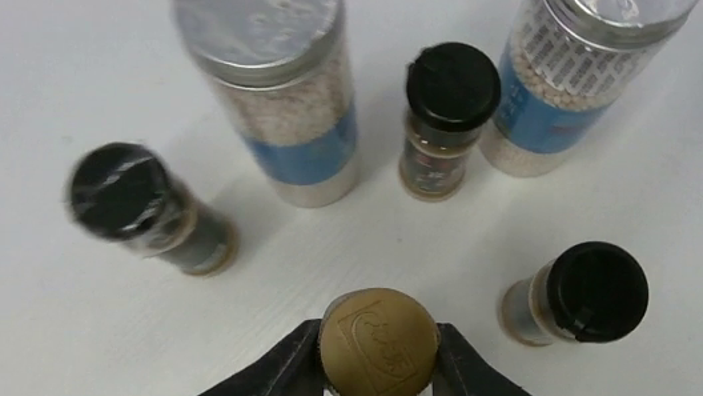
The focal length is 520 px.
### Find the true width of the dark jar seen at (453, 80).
Approx. 3.4 centimeters

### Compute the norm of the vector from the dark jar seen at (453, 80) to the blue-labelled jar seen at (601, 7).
Approx. 6.2 centimeters

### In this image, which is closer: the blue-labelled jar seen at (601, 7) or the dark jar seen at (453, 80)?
The blue-labelled jar

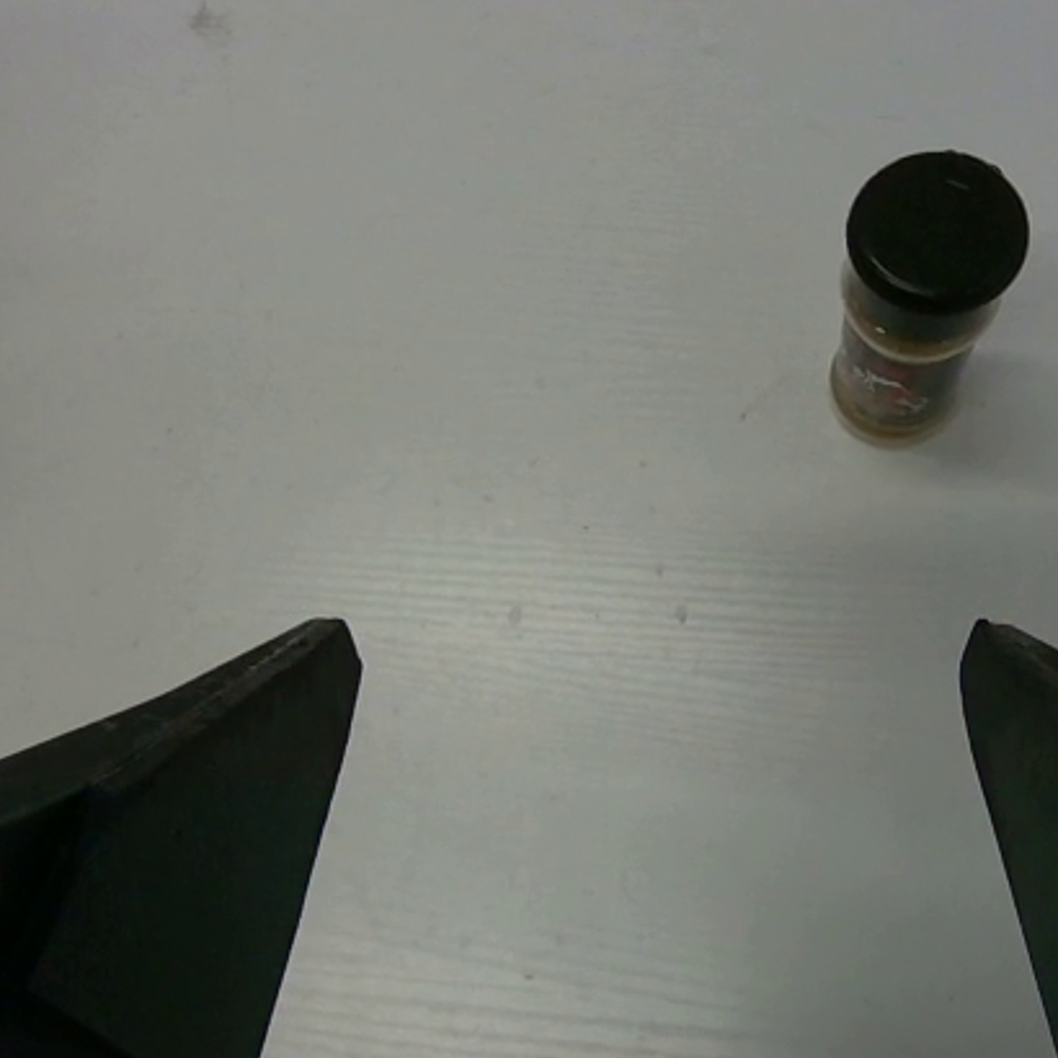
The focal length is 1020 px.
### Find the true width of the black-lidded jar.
Approx. 3.5 centimeters

